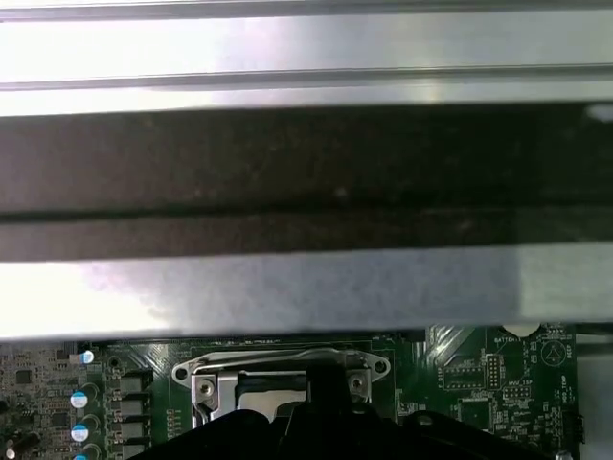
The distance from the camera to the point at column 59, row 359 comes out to 178 millimetres.
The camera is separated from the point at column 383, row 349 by 180 millimetres.
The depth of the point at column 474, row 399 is 181 millimetres.
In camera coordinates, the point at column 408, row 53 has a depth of 208 millimetres.
